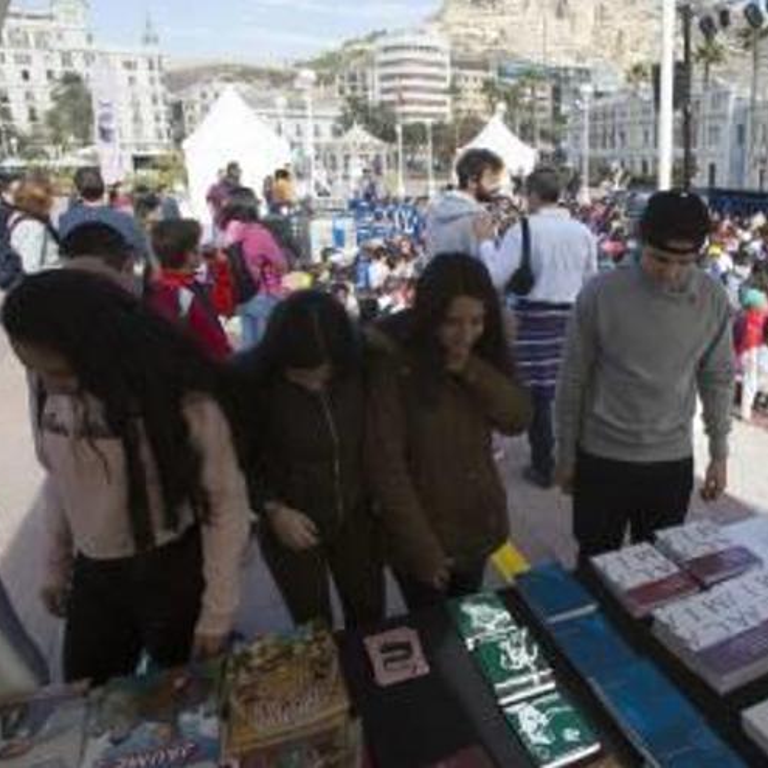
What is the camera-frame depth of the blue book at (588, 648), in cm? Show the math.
Edge pixels: (550, 630), (638, 658)
Real size across the line of sight ≈ 20.1 cm
Size in the image = sqrt((638 - 550)^2 + (658 - 630)^2) = 92 px
Focal length ≈ 800 px
Distance = focal length * real size / size in the image = 800 * 20.1 / 92 = 174.8 cm
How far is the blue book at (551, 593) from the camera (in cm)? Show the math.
Edge pixels: (534, 566), (570, 619)
Real size across the line of sight ≈ 15.3 cm
Size in the image = sqrt((570 - 534)^2 + (619 - 566)^2) = 64 px
Distance = focal length * real size / size in the image = 800 * 15.3 / 64 = 191.2 cm
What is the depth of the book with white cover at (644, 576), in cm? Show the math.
Edge pixels: (590, 559), (698, 589)
Real size across the line of sight ≈ 27.4 cm
Size in the image = sqrt((698 - 590)^2 + (589 - 559)^2) = 112 px
Distance = focal length * real size / size in the image = 800 * 27.4 / 112 = 195.7 cm
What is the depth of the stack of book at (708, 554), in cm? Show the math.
Edge pixels: (656, 535), (761, 565)
Real size across the line of sight ≈ 28.4 cm
Size in the image = sqrt((761 - 656)^2 + (565 - 535)^2) = 109 px
Distance = focal length * real size / size in the image = 800 * 28.4 / 109 = 208.4 cm
